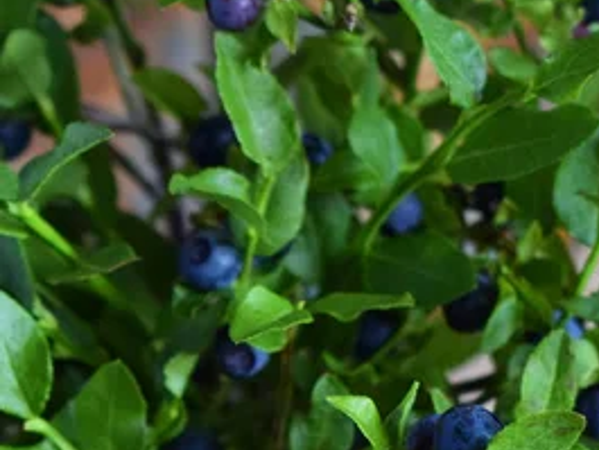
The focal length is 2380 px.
(1) Give me a length estimate for the green leaf at pixel (521, 143). Use centimeters. Answer in a sentence.
Solution: The overall length of the green leaf at pixel (521, 143) works out to 2.4 cm.
(2) Quick one: depth of the green leaf at pixel (521, 143)? Use centimeters. Answer in a sentence.
Solution: From where the picture was taken, the green leaf at pixel (521, 143) is about 37.3 cm away.
